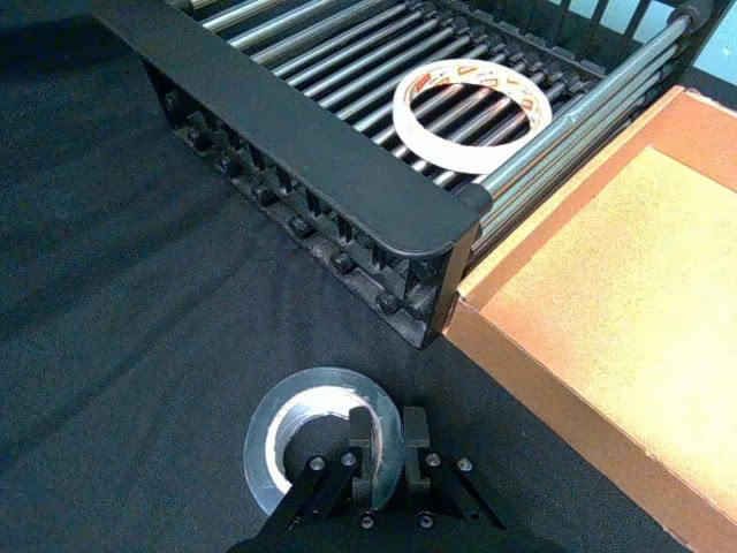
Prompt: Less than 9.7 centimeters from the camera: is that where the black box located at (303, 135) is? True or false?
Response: false

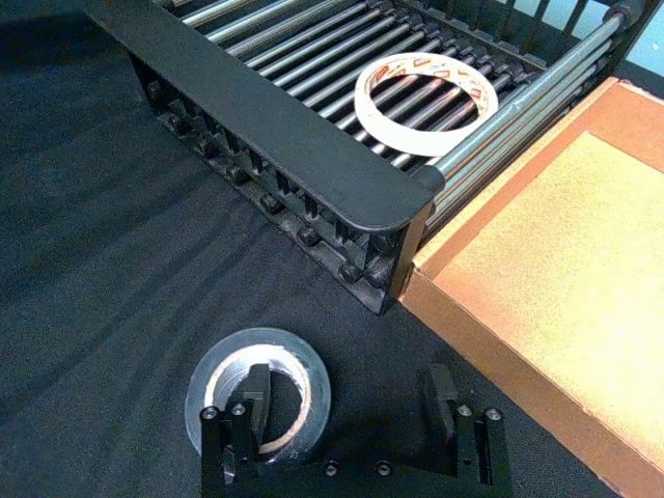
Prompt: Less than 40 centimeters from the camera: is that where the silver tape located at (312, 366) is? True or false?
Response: true

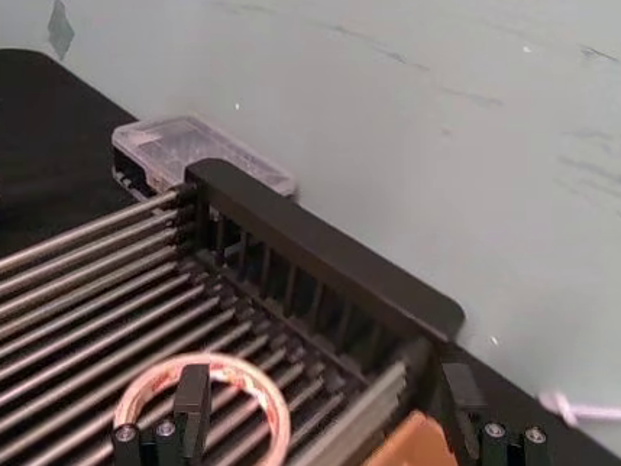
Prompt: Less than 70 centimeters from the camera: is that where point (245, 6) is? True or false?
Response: true

